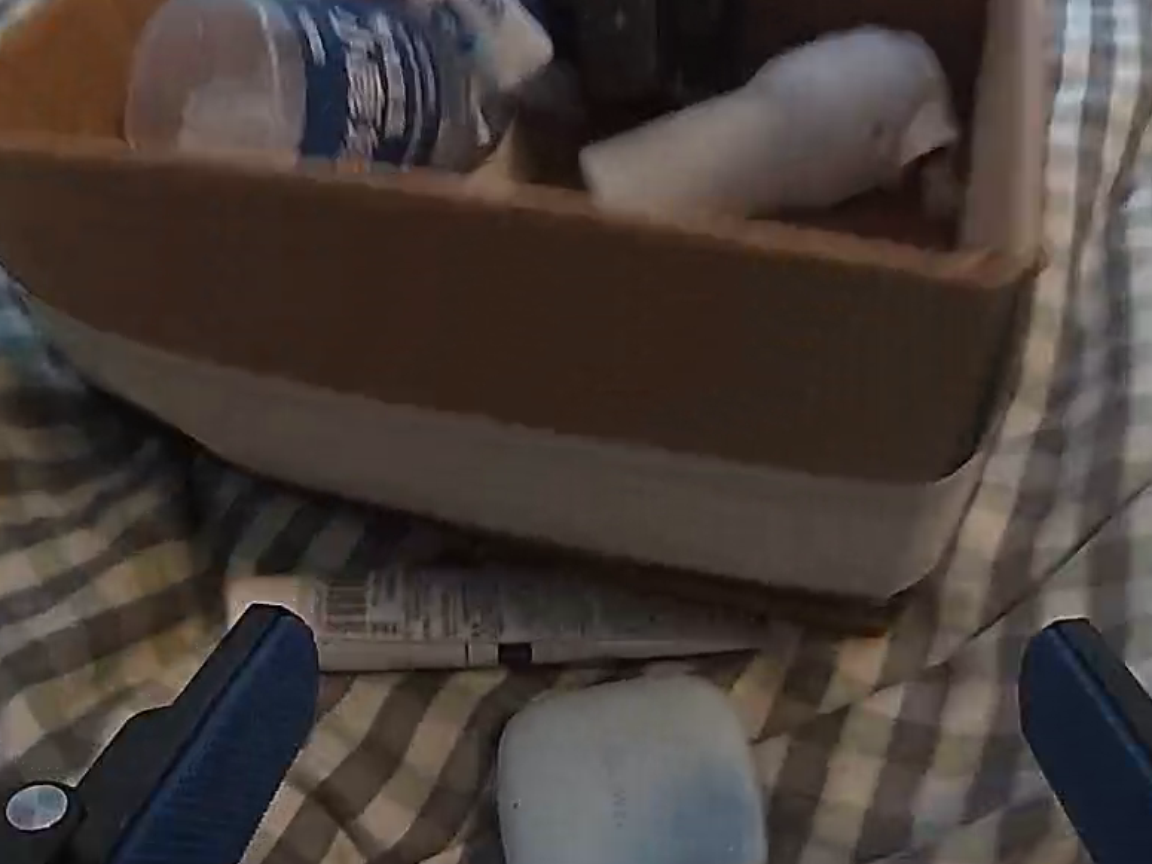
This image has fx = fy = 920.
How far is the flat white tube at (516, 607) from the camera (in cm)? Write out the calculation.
Physical size ≈ 2.1 cm
Endpoints: (515, 565), (519, 663)
Size in pixels = √((519 − 515)² + (663 − 565)²) = 98 px
Distance = focal length × physical size / size in pixels = 920 × 2.1 / 98 = 19.7 cm
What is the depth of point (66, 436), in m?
0.199
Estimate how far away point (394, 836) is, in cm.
15.4
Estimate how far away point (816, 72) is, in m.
0.230
